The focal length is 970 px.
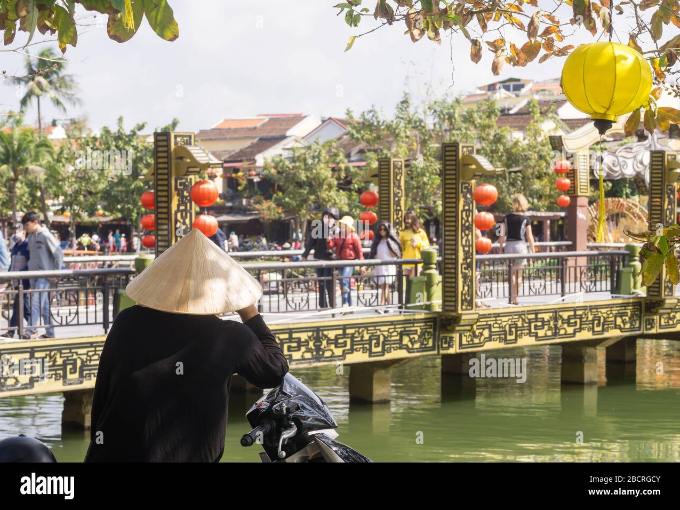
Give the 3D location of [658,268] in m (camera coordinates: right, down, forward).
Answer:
(1.27, 0.05, 3.86)

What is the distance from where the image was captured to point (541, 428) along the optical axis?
1205 centimetres

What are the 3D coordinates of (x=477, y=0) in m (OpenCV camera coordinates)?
(0.71, -1.32, 5.02)

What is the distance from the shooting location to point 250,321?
3.35 meters

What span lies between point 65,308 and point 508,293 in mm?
6529

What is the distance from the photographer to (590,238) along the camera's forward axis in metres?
24.1

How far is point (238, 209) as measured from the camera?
42001 millimetres

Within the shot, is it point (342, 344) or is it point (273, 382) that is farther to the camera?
point (342, 344)

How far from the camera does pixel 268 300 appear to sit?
15219 mm

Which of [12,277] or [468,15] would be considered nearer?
[468,15]

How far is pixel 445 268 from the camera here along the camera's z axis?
11906 millimetres

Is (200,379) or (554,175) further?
(554,175)

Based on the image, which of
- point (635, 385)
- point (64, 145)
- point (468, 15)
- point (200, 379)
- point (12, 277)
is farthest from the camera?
point (64, 145)

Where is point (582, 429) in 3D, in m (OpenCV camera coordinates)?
(3.00, 2.17, 12.03)

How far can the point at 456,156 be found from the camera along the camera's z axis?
461 inches

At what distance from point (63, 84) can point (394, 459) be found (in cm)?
3728

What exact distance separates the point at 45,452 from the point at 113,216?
3562 cm

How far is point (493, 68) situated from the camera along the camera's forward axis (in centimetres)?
530

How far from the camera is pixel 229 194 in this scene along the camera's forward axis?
143 ft

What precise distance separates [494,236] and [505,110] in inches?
576

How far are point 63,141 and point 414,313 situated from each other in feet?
118

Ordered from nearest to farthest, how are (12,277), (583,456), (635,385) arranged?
1. (12,277)
2. (583,456)
3. (635,385)

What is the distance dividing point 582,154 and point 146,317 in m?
16.3
